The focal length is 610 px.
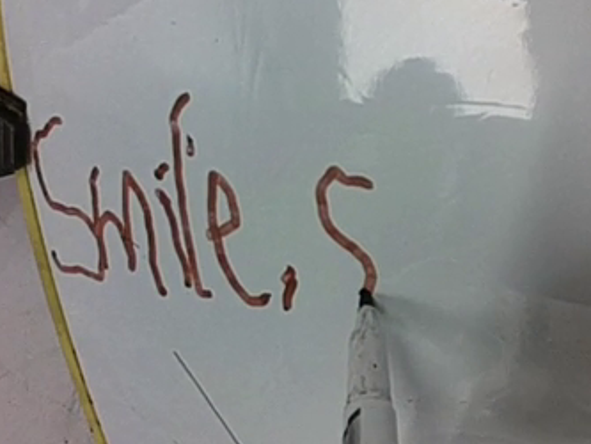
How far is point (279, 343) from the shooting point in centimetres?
15.7

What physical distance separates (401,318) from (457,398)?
0.99 inches

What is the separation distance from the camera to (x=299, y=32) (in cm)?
12.5

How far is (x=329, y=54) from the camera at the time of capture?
0.124 m

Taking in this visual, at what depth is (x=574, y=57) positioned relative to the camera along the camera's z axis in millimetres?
103

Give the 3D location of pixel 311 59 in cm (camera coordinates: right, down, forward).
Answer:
(0.3, -3.4, 12.6)

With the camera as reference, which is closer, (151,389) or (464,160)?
(464,160)

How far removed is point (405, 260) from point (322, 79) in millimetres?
43

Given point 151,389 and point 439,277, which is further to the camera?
point 151,389

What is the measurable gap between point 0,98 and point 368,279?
0.119 m

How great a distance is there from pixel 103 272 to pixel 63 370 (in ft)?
0.489

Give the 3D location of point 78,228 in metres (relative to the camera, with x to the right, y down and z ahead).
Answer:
(-0.064, 0.002, 0.174)

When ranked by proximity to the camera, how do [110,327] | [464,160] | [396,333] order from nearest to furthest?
[464,160] < [396,333] < [110,327]

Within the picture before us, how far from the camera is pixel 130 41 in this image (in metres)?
0.144

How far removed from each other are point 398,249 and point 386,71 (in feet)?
0.128

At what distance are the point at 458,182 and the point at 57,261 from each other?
12.6cm

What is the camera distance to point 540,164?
11.3cm

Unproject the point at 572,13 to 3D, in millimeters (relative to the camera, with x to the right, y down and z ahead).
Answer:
(50, -39, 100)

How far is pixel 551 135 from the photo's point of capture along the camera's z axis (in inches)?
4.33

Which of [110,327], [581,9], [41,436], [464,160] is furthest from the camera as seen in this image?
[41,436]

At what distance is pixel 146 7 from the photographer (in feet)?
0.454

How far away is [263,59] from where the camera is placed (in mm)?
130

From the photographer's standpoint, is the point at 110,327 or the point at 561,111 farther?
the point at 110,327
